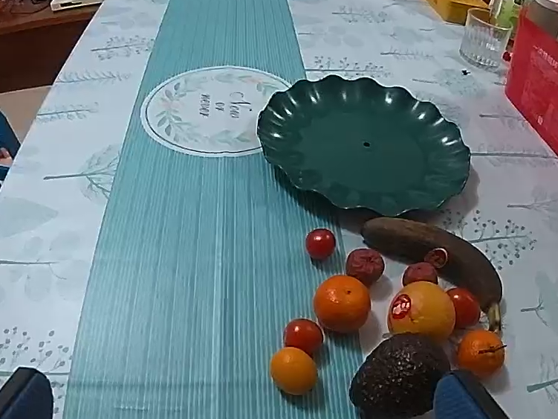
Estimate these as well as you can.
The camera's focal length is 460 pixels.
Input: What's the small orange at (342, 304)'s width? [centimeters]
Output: Somewhere near 4.4 cm.
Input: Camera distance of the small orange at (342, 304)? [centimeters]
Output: I'd estimate 33.7 cm.
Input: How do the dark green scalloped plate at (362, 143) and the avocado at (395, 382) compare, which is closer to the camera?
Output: The avocado, it seems.
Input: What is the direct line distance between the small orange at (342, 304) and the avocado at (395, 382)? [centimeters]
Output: Just about 7.7 cm.
